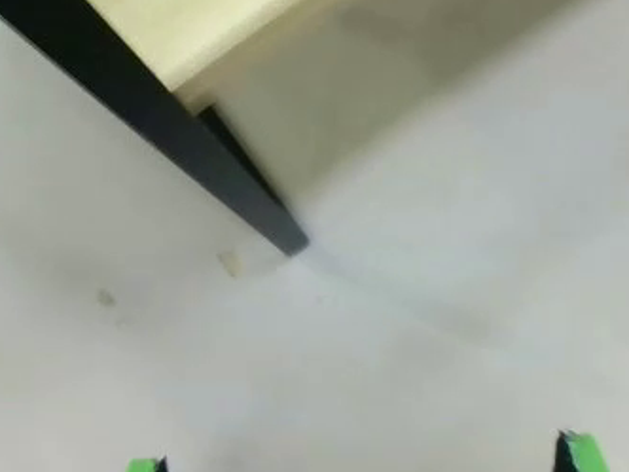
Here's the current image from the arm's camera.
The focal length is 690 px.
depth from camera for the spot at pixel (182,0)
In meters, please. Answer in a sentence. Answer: The camera is separated from the spot at pixel (182,0) by 0.136 meters.
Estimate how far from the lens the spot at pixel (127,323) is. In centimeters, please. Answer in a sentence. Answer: Looking through the camera, the spot at pixel (127,323) is about 29.5 centimeters away.
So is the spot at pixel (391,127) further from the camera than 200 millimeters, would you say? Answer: yes
